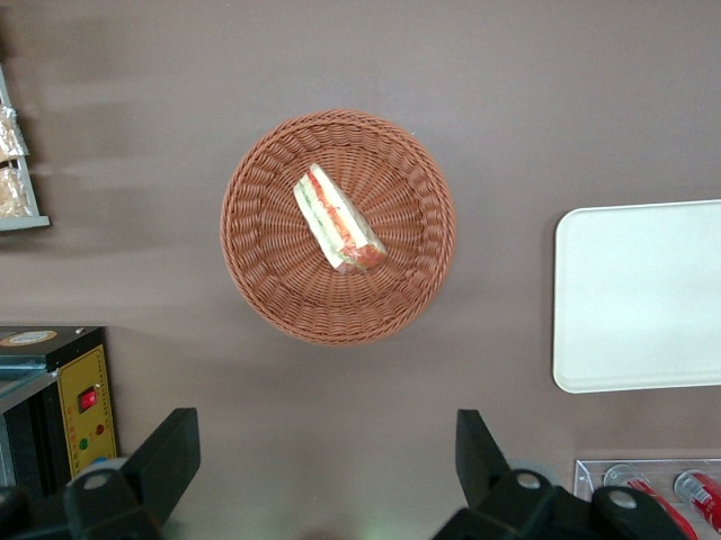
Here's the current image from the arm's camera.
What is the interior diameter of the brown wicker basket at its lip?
27.4 centimeters.
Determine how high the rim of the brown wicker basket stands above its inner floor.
4.6 centimeters.
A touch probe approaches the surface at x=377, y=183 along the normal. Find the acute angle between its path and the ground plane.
88°.
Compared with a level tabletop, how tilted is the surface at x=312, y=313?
48°.
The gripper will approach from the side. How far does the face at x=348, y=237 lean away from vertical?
57°.
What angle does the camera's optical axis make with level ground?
80°.
